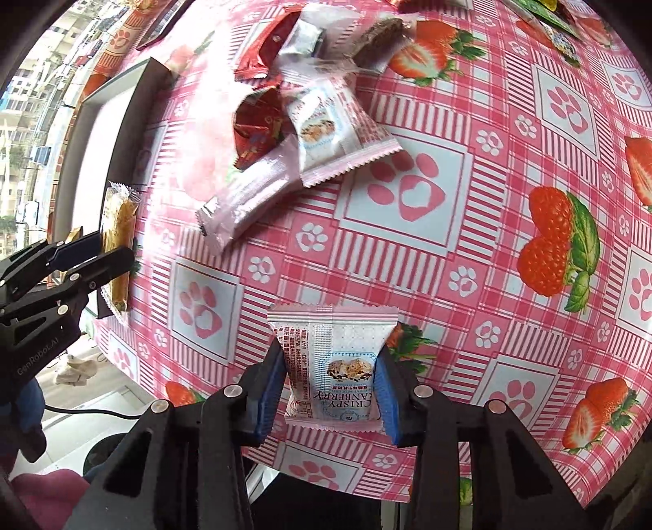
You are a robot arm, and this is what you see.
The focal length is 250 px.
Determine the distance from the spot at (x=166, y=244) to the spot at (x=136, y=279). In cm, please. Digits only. 7.2
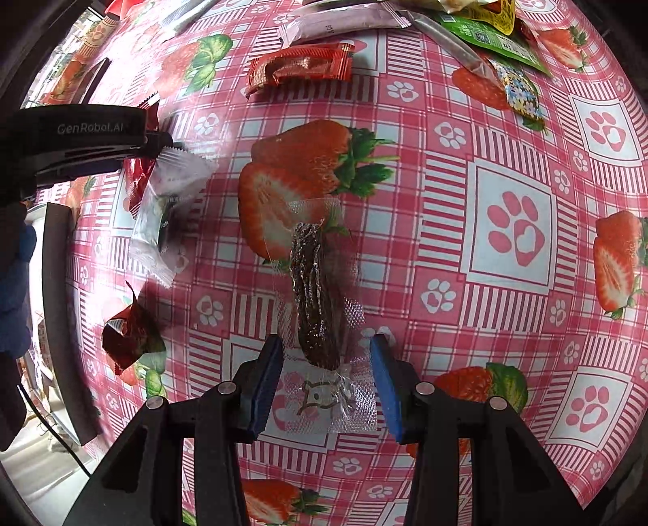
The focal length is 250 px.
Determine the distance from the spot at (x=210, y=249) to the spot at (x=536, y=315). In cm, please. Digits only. 20.8
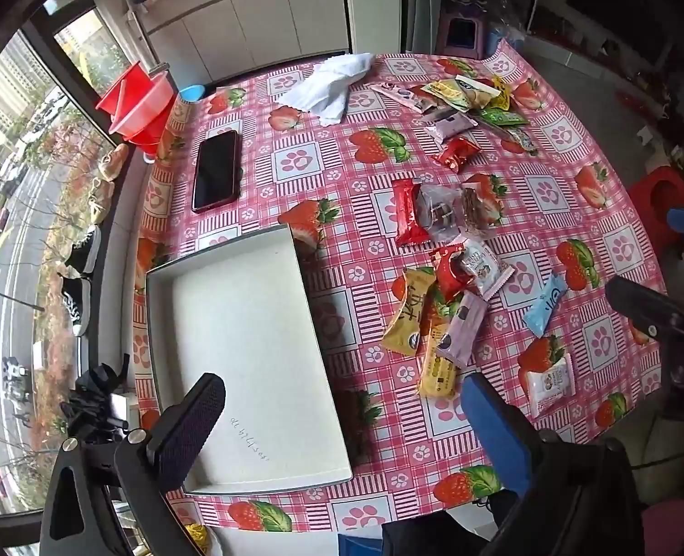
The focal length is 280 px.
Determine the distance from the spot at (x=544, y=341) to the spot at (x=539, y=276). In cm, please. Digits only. 8.6
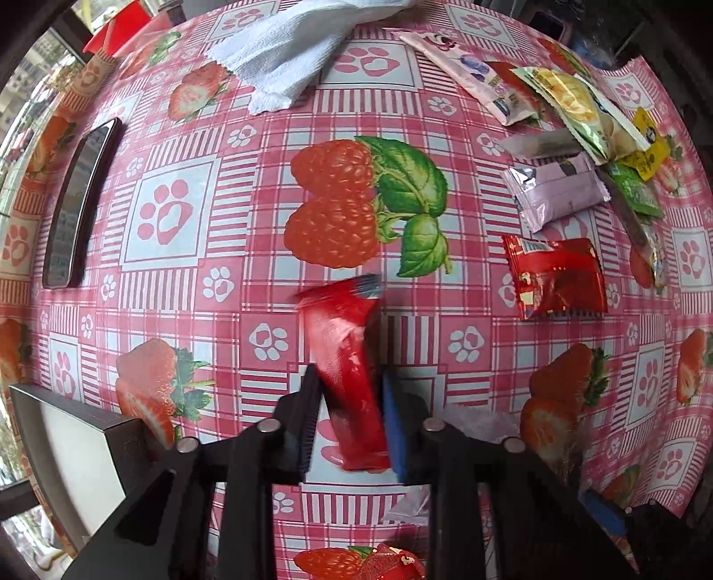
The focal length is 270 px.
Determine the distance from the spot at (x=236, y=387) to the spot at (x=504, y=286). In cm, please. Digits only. 13.5
